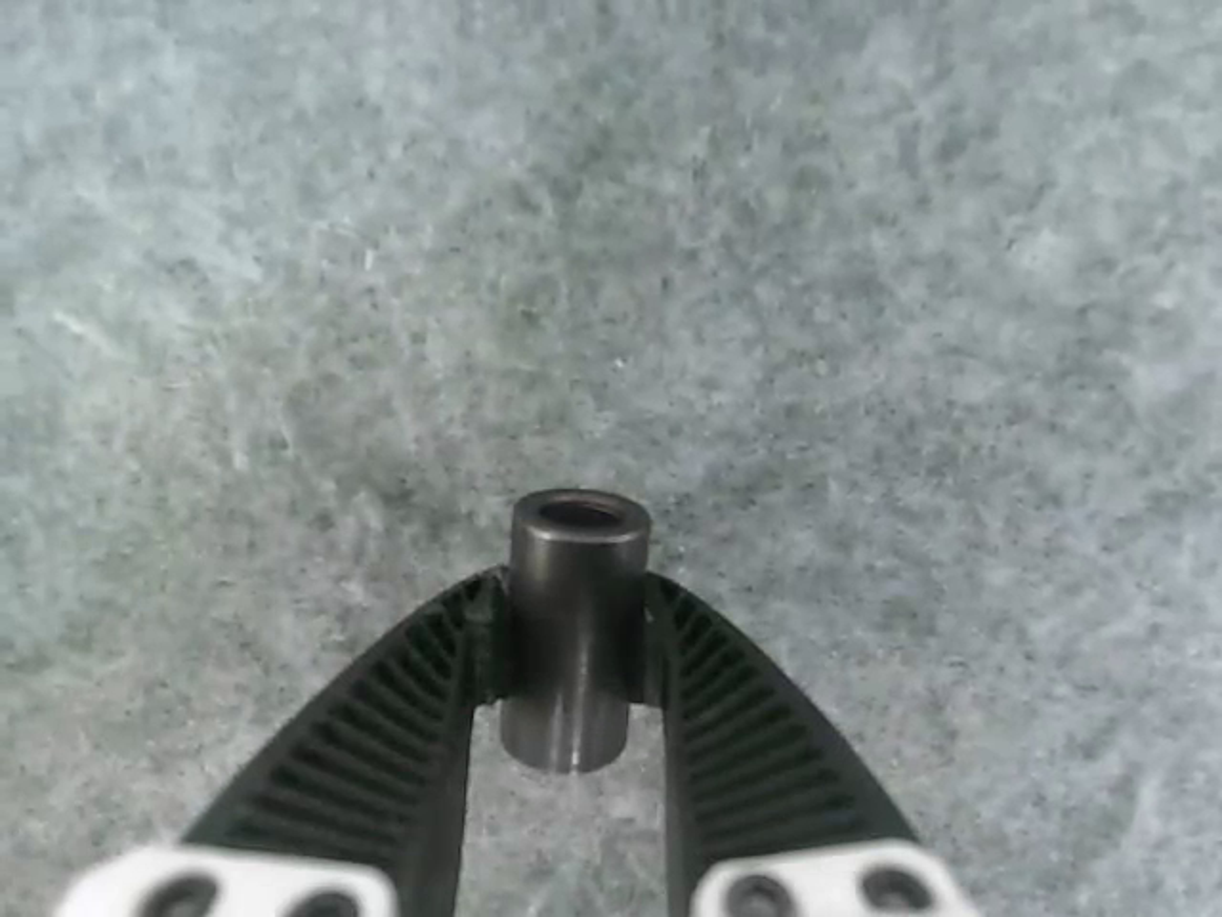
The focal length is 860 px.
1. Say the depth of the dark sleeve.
approximately 11.3 centimeters
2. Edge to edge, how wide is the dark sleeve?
approximately 1.8 centimeters
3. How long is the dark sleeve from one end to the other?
approximately 3.8 centimeters
